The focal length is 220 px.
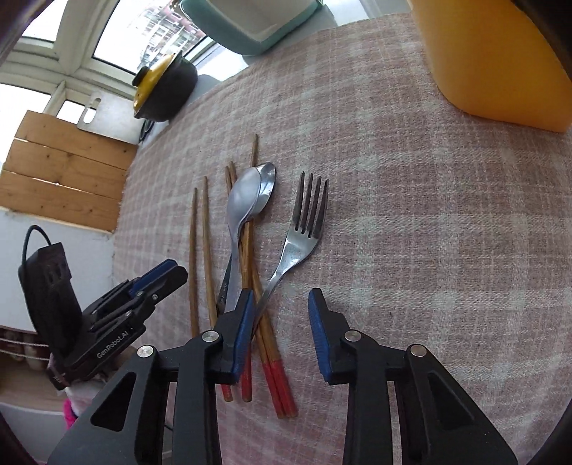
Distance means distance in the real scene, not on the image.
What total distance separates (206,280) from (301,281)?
3.62 inches

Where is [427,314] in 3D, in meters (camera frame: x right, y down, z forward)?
(0.073, 0.038, 0.089)

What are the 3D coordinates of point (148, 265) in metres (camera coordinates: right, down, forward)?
(-0.202, 0.041, 0.289)

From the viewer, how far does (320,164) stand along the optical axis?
0.462ft

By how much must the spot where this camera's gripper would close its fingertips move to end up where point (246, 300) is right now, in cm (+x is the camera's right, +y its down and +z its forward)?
(-1.9, -0.5, -2.1)

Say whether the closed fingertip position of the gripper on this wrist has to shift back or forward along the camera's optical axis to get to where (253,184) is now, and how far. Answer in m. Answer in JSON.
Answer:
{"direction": "forward", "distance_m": 0.032}

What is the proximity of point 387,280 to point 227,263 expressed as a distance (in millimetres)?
126

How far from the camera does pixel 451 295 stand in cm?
8.3

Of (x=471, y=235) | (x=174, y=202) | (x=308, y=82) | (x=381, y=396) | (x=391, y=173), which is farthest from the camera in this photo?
(x=174, y=202)

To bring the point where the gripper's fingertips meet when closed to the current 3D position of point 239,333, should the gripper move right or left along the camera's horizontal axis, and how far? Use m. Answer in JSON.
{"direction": "left", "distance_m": 0.019}

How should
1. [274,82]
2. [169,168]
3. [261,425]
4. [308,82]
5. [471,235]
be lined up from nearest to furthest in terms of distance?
[471,235] < [261,425] < [308,82] < [274,82] < [169,168]

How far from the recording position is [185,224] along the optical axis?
233mm

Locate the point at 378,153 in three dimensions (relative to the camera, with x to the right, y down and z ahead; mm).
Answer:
(58, -51, 117)

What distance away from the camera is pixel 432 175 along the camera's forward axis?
97 millimetres

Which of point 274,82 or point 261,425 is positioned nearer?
point 261,425

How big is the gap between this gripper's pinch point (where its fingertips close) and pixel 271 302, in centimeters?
2.1

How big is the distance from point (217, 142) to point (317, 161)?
13.6cm

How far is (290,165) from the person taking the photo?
156 mm

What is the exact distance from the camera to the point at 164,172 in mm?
305

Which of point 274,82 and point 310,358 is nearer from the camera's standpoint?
point 310,358

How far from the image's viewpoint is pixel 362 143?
0.408 feet

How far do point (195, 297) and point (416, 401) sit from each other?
202 mm

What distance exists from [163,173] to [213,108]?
0.133 m

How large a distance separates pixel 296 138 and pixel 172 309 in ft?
0.734

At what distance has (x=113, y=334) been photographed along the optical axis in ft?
0.344

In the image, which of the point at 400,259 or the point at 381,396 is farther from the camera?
the point at 400,259

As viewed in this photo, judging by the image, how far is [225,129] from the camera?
21.9cm
